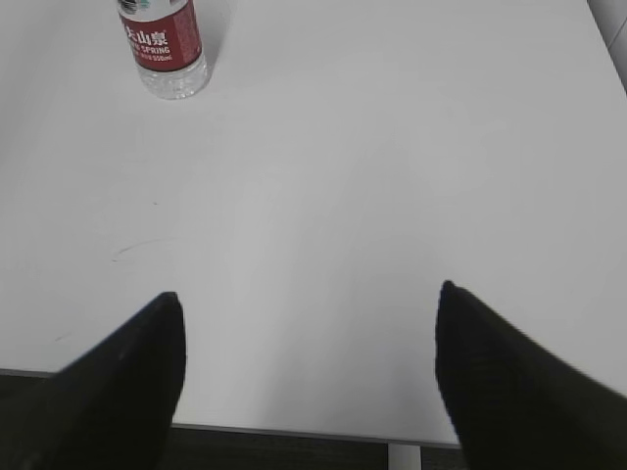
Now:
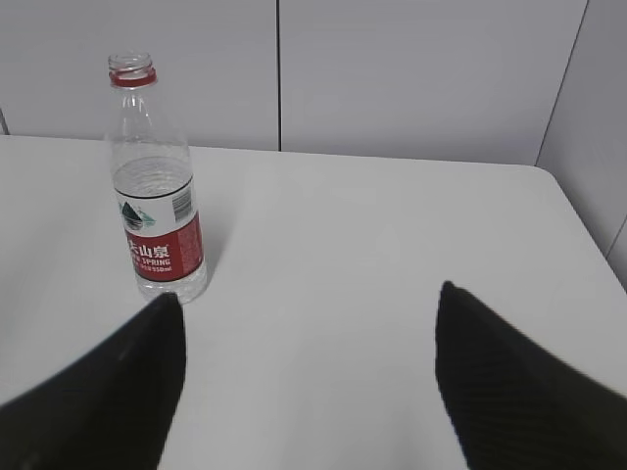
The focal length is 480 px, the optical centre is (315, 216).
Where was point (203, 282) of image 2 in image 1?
[204, 75]
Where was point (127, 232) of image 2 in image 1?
[122, 17]
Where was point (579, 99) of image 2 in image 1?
out of view
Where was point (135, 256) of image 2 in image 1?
[134, 44]
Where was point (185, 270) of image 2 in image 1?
[185, 60]
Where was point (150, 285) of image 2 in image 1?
[152, 76]
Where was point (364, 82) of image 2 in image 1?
out of view
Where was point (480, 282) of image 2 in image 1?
[478, 74]
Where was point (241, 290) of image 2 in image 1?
[242, 84]
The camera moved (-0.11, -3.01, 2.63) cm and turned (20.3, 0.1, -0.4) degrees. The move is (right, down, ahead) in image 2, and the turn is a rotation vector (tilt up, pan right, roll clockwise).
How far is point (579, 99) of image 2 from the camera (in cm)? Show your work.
Same point in image 1: out of view, so can't triangulate
Estimated depth ≈ 63.0 cm
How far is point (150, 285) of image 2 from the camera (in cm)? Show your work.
Same point in image 1: (152, 76)
Lens distortion: small
Corrected for the turn = (152, 76) rotated by (-20.3, -0.1, 0.4) degrees = (158, 249)
Disparity in y = 249 - 285 = -36 px
Pixels from centre = 249 - 216 = 33 px
Depth = (focal length × move down - pixels from centre × move ahead) / disparity = (480 × (-3.01) - 33 × 2.63) / (-36) = (-1444.8 - 86.79) / (-36) = -1531.59 / (-36) = 42.5 cm
